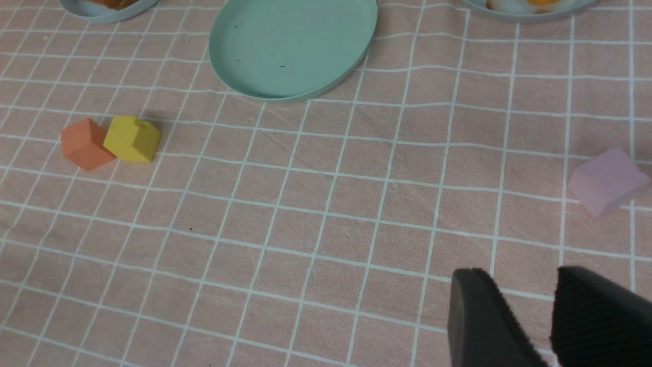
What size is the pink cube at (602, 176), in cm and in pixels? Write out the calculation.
Actual size ≈ 4.1 cm
Endpoints: (590, 160), (625, 204)
Size in pixels = √((625 - 590)² + (204 - 160)²) = 56 px
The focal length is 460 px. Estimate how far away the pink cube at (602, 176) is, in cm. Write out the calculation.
Distance from the camera = focal length × actual size / size in pixels = 460 × 4.1 / 56 = 33.7 cm
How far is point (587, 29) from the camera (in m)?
0.426
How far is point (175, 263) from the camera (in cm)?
42.9
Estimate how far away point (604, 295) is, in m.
0.097
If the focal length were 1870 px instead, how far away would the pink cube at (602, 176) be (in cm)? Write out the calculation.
Distance from the camera = focal length × actual size / size in pixels = 1870 × 4.1 / 56 = 136.9 cm
